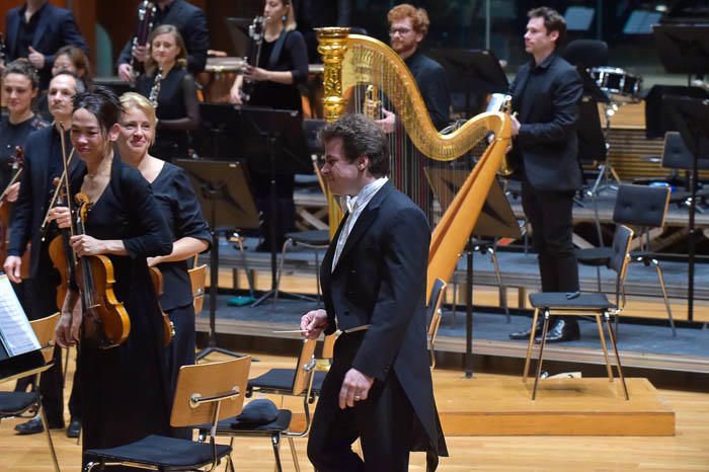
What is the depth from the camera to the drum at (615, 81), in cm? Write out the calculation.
Edge pixels: (588, 74), (642, 82)
True size across the view ≈ 39.9 cm
Apparent size = √((642 - 588)² + (82 - 74)²) = 55 px
Focal length ≈ 2470 px
Depth = focal length · true size / apparent size = 2470 · 39.9 / 55 = 1791.9 cm
